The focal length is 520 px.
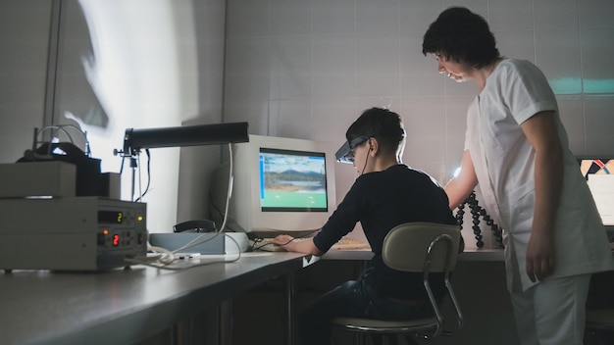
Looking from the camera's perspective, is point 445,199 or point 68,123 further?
point 445,199

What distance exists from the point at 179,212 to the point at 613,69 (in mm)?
2306

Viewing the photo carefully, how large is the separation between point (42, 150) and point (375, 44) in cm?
213

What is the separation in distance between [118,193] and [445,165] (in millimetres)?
1977

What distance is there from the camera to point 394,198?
5.20 ft

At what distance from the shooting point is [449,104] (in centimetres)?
277

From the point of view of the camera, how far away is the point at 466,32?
1.58m

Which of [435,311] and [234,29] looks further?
[234,29]

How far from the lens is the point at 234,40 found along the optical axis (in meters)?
2.93

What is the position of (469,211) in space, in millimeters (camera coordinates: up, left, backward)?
(-197, -824, -2652)

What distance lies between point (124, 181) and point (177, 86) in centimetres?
65

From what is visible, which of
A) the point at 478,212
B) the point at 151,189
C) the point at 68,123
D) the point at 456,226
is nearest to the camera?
the point at 68,123

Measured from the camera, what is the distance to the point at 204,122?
2.50 meters

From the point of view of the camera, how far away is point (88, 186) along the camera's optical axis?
3.44 feet

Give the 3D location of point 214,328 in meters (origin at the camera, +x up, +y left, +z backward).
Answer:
(-0.34, 0.20, -1.13)

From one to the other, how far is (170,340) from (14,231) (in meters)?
1.01

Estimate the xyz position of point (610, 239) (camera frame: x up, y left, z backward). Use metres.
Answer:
(-0.29, -1.32, -2.27)

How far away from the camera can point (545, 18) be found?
2.77m

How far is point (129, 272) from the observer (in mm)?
907

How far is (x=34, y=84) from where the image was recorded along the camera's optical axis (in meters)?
1.23

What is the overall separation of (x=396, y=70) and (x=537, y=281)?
164 centimetres

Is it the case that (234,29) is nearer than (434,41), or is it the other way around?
(434,41)

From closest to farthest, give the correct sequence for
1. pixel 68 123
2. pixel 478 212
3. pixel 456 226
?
pixel 68 123 < pixel 456 226 < pixel 478 212
